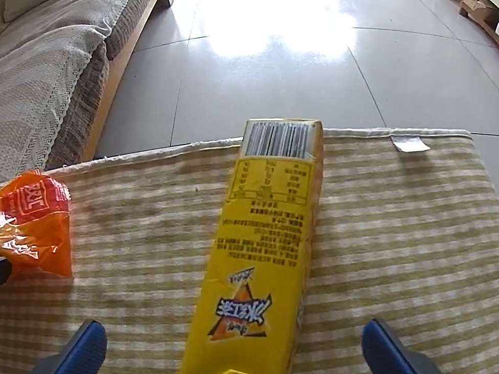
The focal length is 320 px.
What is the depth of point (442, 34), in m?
0.965
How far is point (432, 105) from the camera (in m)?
0.784
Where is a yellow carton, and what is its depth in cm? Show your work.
Position in the image: (263, 270)
Edges: (210, 254), (308, 278)
Span in the image = √((308 - 210)² + (278 - 254)²) = 101 px
Real span ≈ 3.9 cm
Depth = focal length × real span / span in the image = 320 × 3.9 / 101 = 12.4 cm
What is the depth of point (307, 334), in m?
0.157
